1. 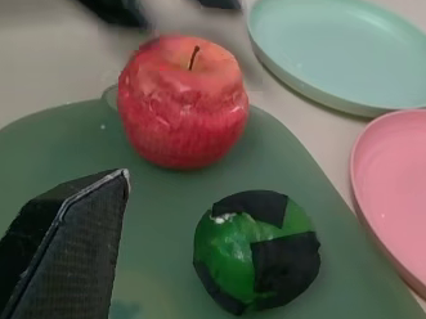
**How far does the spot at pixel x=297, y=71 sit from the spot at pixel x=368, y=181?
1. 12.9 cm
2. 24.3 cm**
1

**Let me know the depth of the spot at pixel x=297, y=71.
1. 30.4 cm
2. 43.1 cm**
2

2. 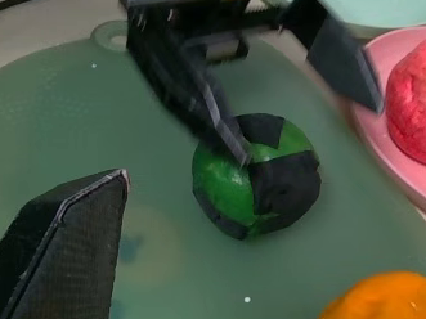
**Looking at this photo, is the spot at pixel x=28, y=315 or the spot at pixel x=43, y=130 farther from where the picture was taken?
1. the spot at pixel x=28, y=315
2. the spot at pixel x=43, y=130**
2

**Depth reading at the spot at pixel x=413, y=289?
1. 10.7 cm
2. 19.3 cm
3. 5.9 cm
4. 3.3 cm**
2

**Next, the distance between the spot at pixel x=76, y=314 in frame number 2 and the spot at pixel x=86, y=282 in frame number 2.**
0.6 cm

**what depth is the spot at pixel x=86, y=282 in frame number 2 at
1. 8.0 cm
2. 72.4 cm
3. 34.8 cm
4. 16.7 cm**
1

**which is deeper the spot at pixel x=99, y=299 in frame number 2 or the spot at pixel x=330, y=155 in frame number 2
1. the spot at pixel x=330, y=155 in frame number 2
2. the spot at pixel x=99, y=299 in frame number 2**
1

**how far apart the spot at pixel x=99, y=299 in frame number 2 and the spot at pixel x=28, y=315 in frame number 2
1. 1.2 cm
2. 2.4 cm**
2

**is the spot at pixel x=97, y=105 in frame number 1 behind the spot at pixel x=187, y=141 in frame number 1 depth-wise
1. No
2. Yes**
2

